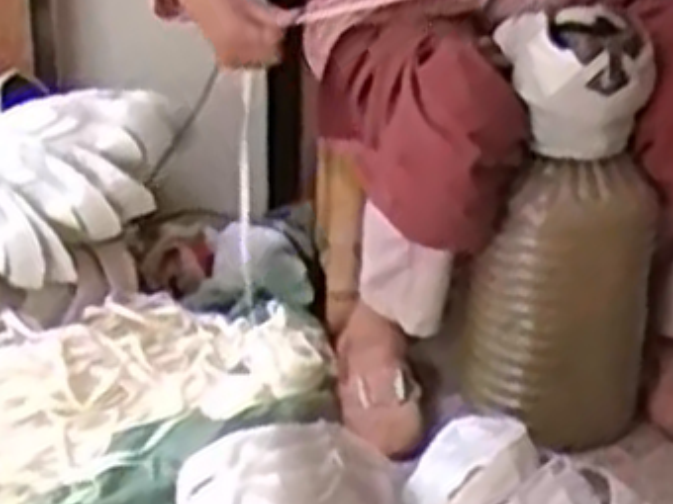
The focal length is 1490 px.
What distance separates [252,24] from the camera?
4.954 ft

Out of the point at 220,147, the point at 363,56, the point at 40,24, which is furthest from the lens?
the point at 40,24

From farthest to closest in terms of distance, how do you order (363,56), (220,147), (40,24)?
(40,24), (220,147), (363,56)

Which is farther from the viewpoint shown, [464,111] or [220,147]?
[220,147]

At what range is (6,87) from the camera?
1834mm

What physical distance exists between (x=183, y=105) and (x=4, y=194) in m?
0.22

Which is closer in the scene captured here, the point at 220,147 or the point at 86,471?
the point at 86,471

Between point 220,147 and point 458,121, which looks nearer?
point 458,121

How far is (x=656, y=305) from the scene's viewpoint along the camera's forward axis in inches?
62.14

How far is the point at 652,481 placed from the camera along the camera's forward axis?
1554 millimetres

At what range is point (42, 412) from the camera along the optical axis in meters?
1.58

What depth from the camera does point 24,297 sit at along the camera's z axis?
1.64m

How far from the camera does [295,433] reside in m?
1.39

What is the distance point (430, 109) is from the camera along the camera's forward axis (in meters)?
1.42

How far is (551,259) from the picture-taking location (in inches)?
58.57

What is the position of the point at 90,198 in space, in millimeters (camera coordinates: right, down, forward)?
(-265, -57, 1613)

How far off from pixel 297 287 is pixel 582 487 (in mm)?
553

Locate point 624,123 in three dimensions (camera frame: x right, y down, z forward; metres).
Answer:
(0.276, -0.123, 1.424)

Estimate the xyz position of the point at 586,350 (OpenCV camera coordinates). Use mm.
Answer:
(266, 105, 1579)

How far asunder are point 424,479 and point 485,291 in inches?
7.96

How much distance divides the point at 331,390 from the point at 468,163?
0.36 meters

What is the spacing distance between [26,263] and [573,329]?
23.03 inches

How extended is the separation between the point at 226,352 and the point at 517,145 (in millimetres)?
411
